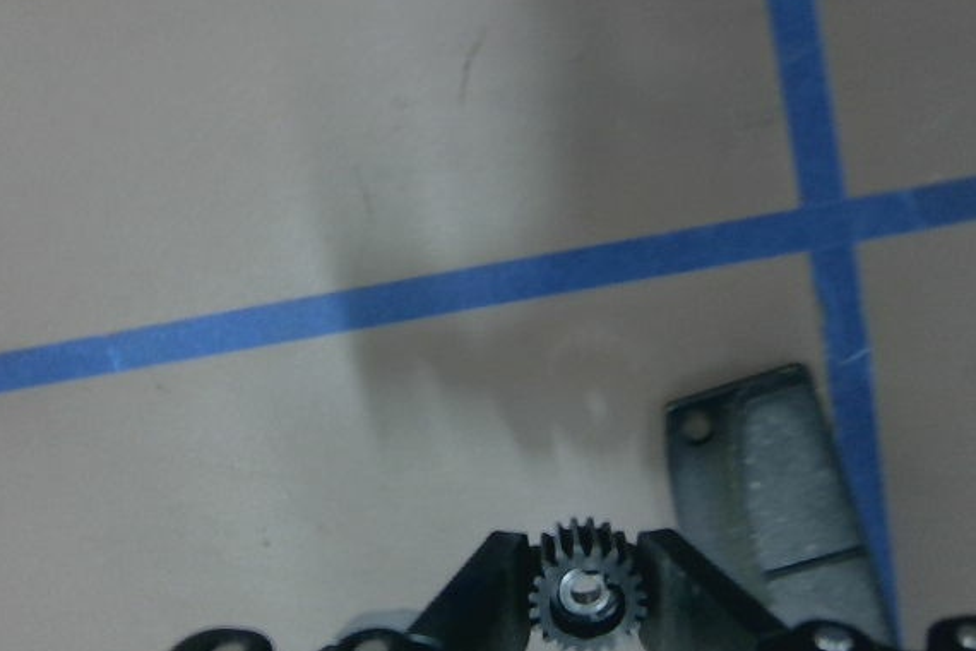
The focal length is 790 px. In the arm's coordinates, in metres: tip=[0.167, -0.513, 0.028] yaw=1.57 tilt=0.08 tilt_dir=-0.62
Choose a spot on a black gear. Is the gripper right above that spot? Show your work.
Black gear: at (588, 552)
Going straight down, the gripper lands at: (576, 491)
Error right in the image ≈ 0.001 m
Error up in the image ≈ 0.012 m (measured in the arm's xy plane; from this camera angle, the point appears below the landing spot)
Image right, in the arm's axes = (cos(yaw), sin(yaw)) = (cos(1.57), sin(1.57)) = (0.001, 1.000)
Image up, in the arm's axes = (-sin(yaw), cos(yaw)) = (-1.000, 0.001)
Move = error right × image right + error up × image up = 0.001 × (0.001, 1.000) + 0.012 × (-1.000, 0.001) = (-0.012, 0.001) m
Target = tip + move = (0.167, -0.513) + (-0.012, 0.001) = (0.155, -0.512) m
Length of the move = √((-0.012)² + 0.001²) = 0.012 m
Lined up (within 0.02 m)? 0.012 < 0.02, so yes
